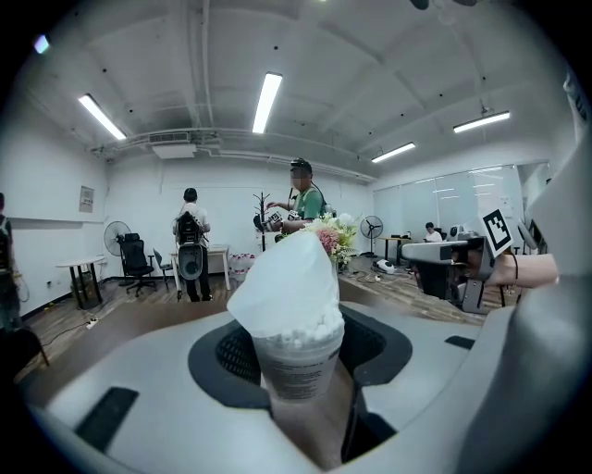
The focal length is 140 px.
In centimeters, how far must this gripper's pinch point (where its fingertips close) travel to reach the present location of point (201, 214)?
196.1

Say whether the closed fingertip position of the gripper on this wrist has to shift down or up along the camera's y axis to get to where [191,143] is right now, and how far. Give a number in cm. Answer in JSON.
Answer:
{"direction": "up", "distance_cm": 180.1}

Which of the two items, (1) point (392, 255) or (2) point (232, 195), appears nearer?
(2) point (232, 195)

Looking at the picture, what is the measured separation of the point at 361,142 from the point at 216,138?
375.3 cm

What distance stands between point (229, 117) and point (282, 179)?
1.833 meters

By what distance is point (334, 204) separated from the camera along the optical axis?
395.4 cm

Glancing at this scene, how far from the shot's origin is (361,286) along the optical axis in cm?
216.8

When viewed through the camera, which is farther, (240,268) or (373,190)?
(373,190)

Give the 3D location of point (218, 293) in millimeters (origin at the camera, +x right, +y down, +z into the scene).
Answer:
(-1227, 919, 1938)

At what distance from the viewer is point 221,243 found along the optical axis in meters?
2.813

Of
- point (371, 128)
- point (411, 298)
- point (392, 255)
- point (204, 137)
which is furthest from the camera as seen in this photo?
point (392, 255)

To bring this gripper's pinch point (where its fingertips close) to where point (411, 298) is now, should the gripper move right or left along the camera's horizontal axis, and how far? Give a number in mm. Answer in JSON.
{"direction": "right", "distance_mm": 1586}

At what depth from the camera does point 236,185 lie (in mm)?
2911

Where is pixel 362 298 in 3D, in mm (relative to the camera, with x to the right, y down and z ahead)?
(280, 272, 540)

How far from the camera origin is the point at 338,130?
3053 millimetres

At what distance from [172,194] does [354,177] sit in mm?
4938

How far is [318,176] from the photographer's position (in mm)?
3745

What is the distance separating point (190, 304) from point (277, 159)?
10.244 ft

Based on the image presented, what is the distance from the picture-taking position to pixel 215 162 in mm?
2714

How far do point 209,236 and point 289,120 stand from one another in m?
3.149

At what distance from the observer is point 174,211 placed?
2414 mm

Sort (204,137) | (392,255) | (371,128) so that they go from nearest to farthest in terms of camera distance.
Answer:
(204,137) → (371,128) → (392,255)

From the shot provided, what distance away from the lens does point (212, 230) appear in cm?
274.3

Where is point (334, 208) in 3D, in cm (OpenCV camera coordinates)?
(108.9, -78.0, 395.2)

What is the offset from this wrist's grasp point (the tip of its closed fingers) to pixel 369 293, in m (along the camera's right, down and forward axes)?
(0.329, 0.215, 0.472)

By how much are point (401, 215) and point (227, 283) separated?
4676mm

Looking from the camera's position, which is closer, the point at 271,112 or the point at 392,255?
the point at 271,112
